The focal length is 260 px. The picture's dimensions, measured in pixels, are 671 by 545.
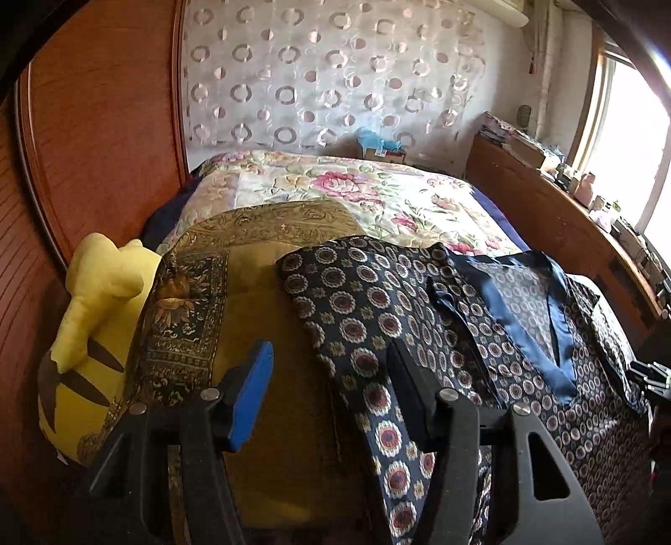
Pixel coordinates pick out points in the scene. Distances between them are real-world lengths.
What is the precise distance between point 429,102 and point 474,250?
1444 millimetres

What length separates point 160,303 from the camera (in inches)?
5.77

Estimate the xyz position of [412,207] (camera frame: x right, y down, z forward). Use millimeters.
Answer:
(326, -294, 936)

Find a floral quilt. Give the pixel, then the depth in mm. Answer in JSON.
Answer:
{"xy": [336, 185], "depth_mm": 979}

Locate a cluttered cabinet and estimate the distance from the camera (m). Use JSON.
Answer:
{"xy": [545, 218], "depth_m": 1.171}

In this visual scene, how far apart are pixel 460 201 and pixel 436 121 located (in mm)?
1024

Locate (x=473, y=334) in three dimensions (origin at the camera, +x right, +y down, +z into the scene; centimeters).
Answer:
(13.2, 4.6, 20.7)

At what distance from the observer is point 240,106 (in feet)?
4.728

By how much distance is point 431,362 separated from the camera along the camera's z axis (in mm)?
152

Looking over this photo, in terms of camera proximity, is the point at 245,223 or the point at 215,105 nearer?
the point at 245,223

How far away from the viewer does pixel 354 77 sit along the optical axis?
1.365m

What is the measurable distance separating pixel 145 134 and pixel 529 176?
205.4 cm

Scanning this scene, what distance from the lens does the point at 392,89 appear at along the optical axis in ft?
4.686

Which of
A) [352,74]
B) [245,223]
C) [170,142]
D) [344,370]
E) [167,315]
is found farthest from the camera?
[352,74]

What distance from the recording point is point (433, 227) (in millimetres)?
844

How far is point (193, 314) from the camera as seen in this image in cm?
14.5

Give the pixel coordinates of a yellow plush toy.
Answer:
(97, 315)

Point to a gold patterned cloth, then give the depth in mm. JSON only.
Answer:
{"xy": [260, 260], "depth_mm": 175}

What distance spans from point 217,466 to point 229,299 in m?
0.118

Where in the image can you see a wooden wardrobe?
(105, 126)

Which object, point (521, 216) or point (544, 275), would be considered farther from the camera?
point (521, 216)

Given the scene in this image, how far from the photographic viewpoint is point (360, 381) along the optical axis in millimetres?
111
